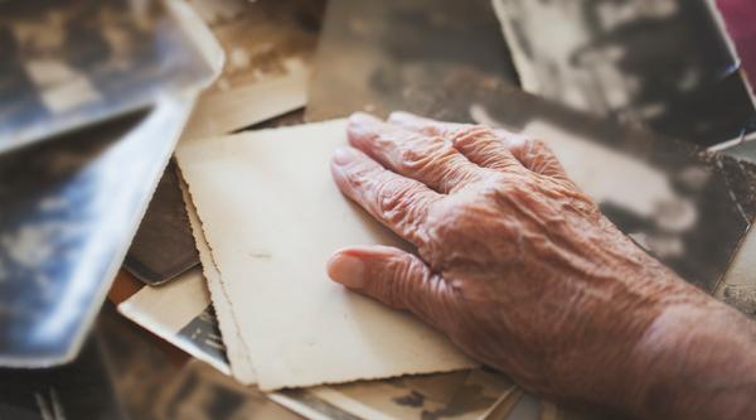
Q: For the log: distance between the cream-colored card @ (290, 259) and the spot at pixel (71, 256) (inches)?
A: Around 3.4 inches, point to point.
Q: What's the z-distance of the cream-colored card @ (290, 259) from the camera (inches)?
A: Around 16.7 inches.
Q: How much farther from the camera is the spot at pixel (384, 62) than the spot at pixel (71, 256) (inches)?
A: Roughly 4.3 inches farther from the camera.
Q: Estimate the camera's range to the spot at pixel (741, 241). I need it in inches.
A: 17.6 inches, roughly.
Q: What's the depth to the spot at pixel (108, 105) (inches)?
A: Approximately 18.0 inches.
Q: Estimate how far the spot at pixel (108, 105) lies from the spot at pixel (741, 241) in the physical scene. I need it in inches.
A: Just about 11.0 inches.
